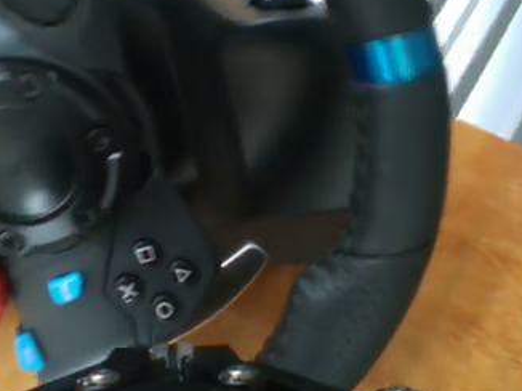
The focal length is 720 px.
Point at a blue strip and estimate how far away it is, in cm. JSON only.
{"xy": [393, 60], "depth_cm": 21.8}
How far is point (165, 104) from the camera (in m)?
0.308
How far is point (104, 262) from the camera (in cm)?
25.5
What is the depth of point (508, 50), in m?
0.439
